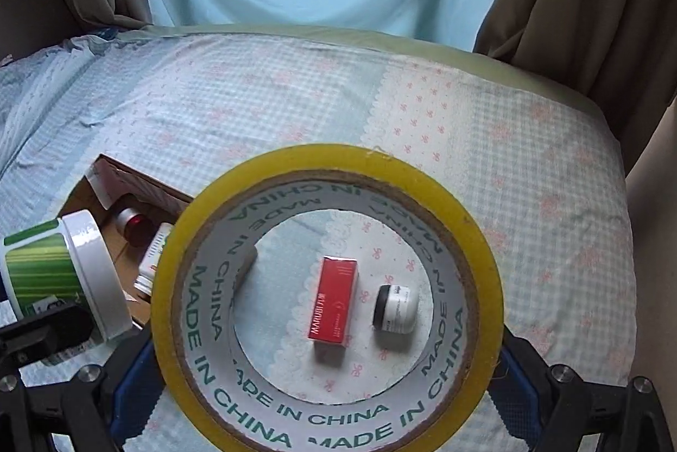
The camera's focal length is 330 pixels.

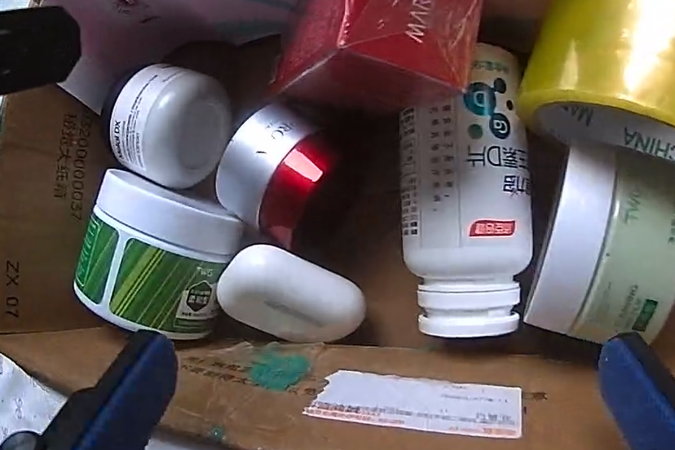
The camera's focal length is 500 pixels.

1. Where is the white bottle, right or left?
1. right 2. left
1
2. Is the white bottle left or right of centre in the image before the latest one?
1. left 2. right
1
